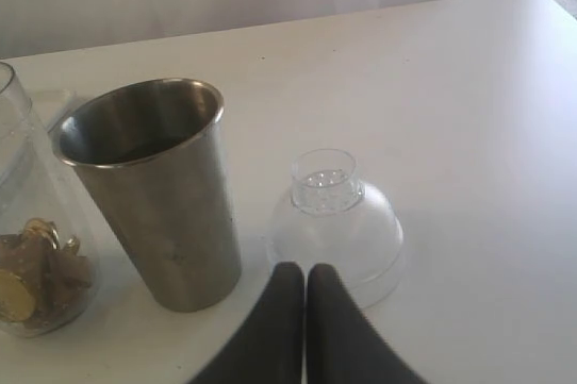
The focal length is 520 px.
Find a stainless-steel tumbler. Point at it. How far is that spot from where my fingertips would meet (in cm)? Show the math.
Where the fingertips would meet: pixel (304, 323), depth ≈ 12.0 cm
Stainless-steel tumbler: pixel (142, 146), depth ≈ 32.0 cm
Forward = object depth - fingertip depth = 32.0 - 12.0 = 20.0 cm
Right of the fingertips ≈ -9.6 cm
Down from the fingertips ≈ -5.2 cm
Straight-line distance = √(forward² + right² + down²) = √(20.0² + (-9.6)² + (-5.2)²) = 22.8 cm
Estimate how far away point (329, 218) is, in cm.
31.7
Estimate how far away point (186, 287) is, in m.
0.318
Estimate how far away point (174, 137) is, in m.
0.321
